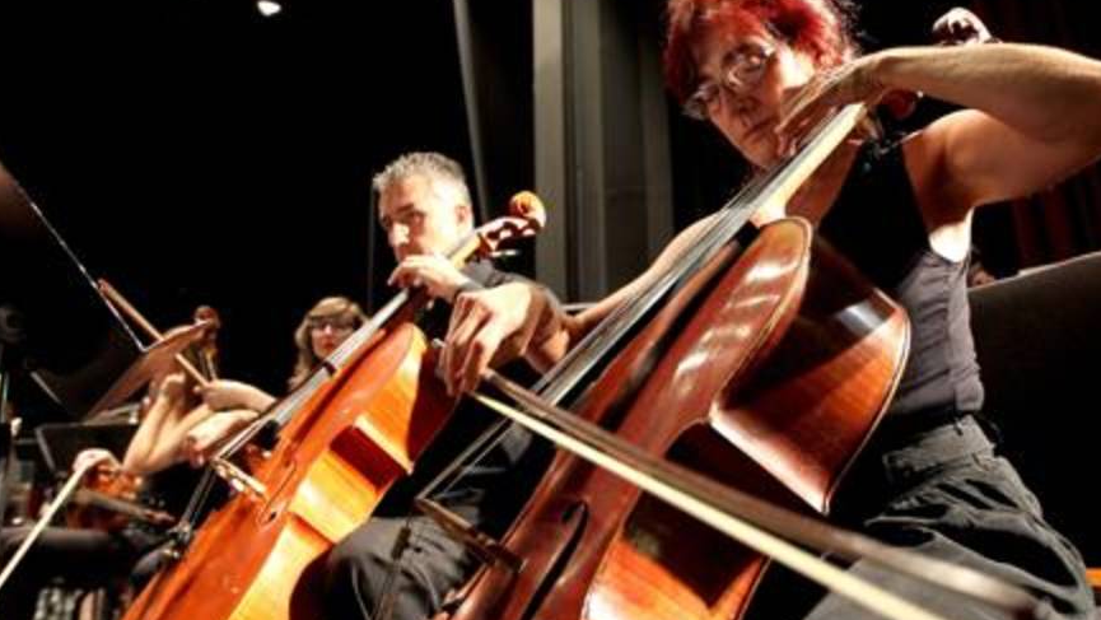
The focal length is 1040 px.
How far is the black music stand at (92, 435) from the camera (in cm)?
340.2
